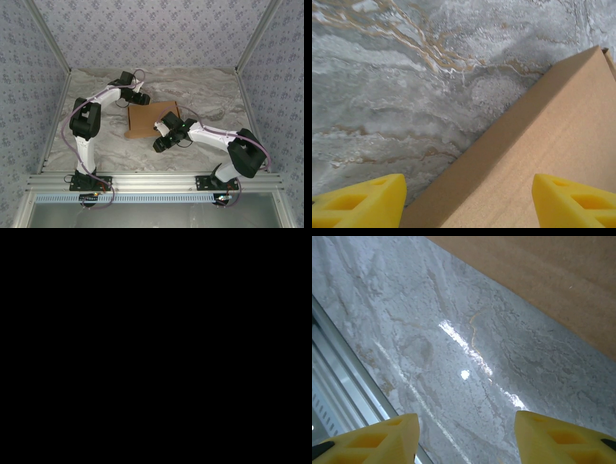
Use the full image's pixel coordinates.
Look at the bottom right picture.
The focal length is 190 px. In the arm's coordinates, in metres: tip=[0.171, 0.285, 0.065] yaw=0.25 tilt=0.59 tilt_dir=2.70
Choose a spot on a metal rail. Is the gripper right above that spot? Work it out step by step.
Metal rail: at (331, 378)
Spot straight below the gripper: (497, 392)
Error right in the picture ~ -0.231 m
Error up in the picture ~ -0.010 m (as if seen from straight overhead; perspective puts the point's pixel above the landing spot)
Picture right, in the arm's axes = (cos(yaw), sin(yaw)) = (cos(0.25), sin(0.25)) = (0.969, 0.247)
Picture up, in the arm's axes = (-sin(yaw), cos(yaw)) = (-0.247, 0.969)
Move = error right * picture right + error up * picture up = -0.231 * (0.969, 0.247) + (-0.010) * (-0.247, 0.969) = (-0.221, -0.067) m
Goal = tip + move = (0.171, 0.285) + (-0.221, -0.067) = (-0.050, 0.218) m
Distance to move = sqrt((-0.221)**2 + (-0.067)**2) = 0.231 m
Lined up (within 0.02 m)? 0.231 >= 0.02, so no
